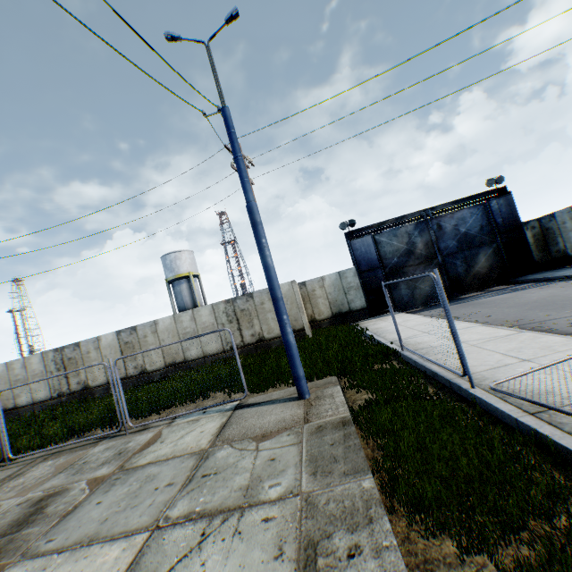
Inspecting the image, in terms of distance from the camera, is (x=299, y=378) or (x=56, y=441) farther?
(x=56, y=441)

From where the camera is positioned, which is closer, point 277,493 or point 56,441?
point 277,493

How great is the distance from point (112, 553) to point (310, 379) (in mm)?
5586

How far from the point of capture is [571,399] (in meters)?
3.94

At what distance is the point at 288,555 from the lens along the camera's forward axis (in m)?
2.74

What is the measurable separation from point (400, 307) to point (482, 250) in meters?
6.53

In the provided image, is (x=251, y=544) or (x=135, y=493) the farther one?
(x=135, y=493)

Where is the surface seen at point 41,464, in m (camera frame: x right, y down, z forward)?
(-6.54, 4.77, 7.65)

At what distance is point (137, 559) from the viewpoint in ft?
10.7

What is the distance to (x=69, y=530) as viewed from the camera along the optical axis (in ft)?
13.8

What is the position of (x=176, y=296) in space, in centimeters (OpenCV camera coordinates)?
(-1369, 128, 3575)

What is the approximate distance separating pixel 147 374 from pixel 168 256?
21367 millimetres

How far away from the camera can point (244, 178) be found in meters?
7.38

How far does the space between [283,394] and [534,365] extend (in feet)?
18.0

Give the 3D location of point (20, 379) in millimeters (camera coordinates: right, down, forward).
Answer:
(-16342, 5740, 17578)

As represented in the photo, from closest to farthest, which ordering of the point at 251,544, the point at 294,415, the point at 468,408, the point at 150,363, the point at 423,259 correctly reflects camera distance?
the point at 251,544 → the point at 468,408 → the point at 294,415 → the point at 150,363 → the point at 423,259

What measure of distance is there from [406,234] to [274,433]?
1749 cm

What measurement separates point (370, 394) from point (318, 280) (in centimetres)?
1346

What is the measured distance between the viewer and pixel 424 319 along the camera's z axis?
13.1m

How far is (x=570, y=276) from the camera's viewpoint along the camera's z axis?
46.7 feet

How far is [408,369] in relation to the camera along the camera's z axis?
23.7ft

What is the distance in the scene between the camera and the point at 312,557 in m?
2.65

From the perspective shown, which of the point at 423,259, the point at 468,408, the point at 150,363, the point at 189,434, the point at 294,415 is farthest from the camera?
the point at 423,259
